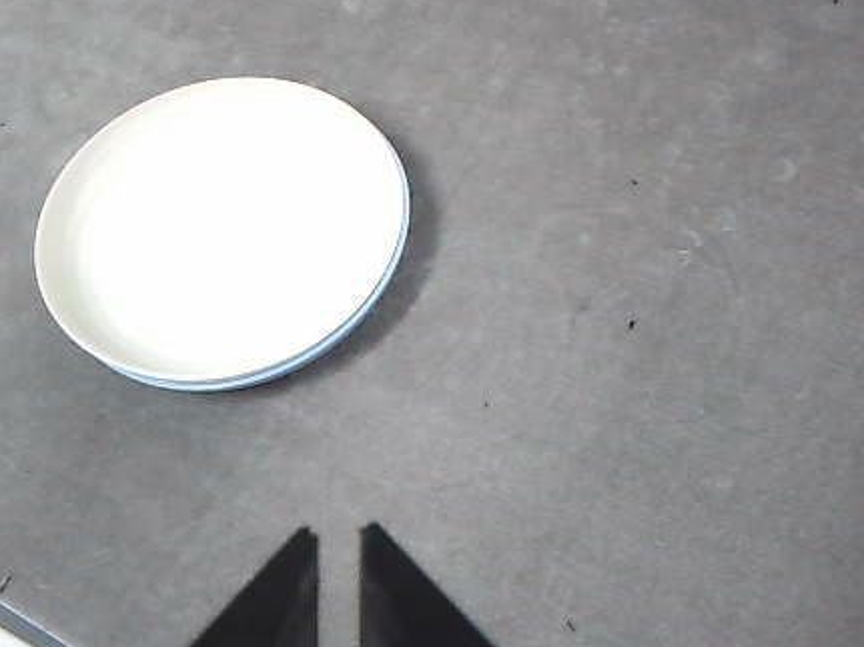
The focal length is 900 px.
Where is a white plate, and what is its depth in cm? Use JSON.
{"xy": [221, 227], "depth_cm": 51.0}
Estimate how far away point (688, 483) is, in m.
0.394
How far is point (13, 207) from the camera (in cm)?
57.1
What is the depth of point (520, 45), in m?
0.545
